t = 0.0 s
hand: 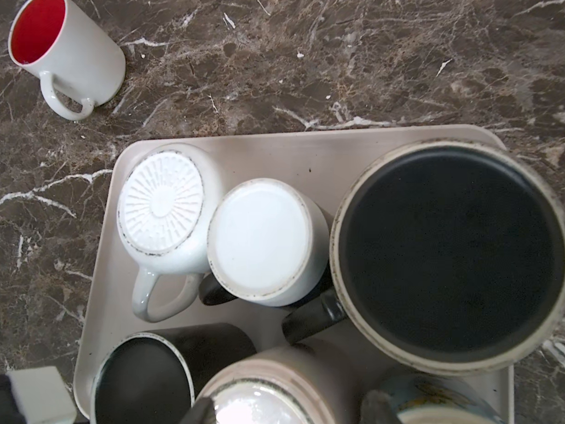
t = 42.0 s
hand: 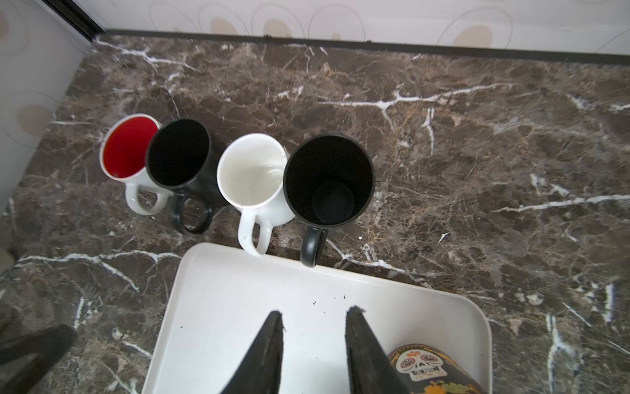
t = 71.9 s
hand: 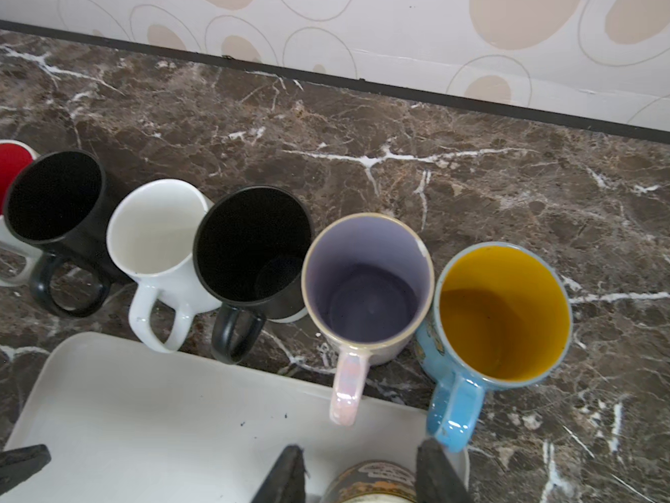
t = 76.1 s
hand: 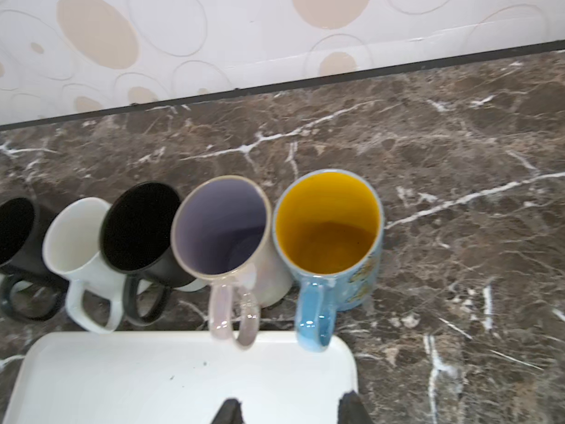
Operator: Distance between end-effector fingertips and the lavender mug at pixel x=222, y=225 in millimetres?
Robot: 241 mm
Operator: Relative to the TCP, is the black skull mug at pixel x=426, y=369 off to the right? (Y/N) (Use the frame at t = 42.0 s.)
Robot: Y
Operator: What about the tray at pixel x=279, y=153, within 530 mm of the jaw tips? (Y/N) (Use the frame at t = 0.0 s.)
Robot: Y
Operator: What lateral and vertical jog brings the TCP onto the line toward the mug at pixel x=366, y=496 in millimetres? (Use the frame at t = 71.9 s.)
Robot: 5 mm to the right and 94 mm down
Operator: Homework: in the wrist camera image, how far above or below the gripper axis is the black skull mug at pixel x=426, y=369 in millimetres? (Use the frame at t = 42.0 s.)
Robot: 127 mm down
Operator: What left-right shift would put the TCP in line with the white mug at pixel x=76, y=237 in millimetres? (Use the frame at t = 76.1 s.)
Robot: 239 mm to the left
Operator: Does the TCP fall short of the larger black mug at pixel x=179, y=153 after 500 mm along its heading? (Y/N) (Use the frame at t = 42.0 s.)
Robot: N
